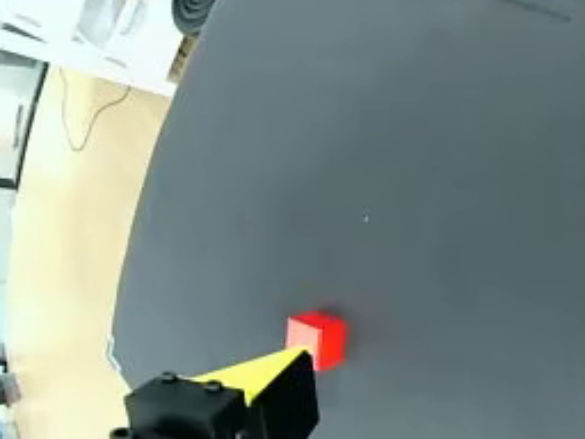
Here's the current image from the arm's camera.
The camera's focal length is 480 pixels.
Euclidean distance pixel (147, 51) to pixel (465, 408) (metres): 1.545
pixel (492, 211) z-depth (metres): 0.266
pixel (337, 101) observed depth (metres): 0.343
pixel (147, 51) observed depth (metres): 1.526
pixel (421, 195) depth (from camera) (metres): 0.297
true distance pixel (421, 195) to pixel (337, 101) (metres): 0.098
depth at pixel (465, 408) (metres): 0.276
distance camera to pixel (471, 88) (metres): 0.277
